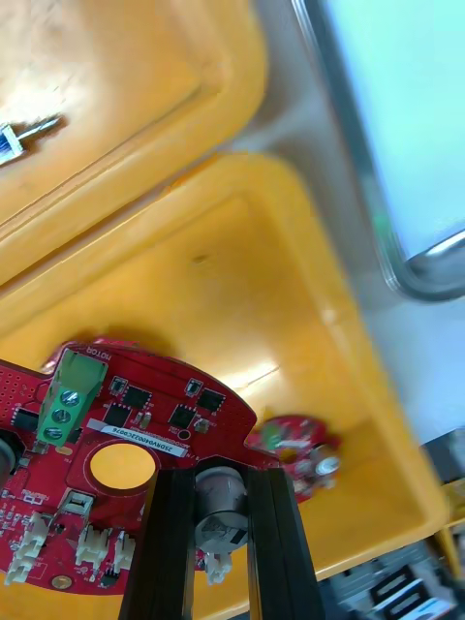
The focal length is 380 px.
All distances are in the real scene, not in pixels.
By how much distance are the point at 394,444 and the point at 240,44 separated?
0.744 feet

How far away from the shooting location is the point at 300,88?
0.645 ft

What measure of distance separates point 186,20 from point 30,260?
0.133 m

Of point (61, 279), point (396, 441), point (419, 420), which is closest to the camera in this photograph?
point (61, 279)

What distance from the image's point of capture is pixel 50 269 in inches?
6.28

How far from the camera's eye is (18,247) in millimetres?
153

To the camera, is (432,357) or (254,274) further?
(432,357)

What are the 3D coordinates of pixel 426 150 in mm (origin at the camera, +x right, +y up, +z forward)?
(115, 84, 212)

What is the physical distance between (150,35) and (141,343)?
0.173 meters

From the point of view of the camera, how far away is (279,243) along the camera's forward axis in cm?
23.3

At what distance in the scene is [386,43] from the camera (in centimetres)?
18.7

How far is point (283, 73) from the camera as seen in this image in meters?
0.193

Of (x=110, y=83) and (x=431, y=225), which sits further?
(x=431, y=225)

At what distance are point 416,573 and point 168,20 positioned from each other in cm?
195.5

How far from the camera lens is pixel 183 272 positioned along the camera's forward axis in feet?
0.769

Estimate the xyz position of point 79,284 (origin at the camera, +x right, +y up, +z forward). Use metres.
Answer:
(-0.062, 0.007, 0.164)

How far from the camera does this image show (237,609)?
298mm
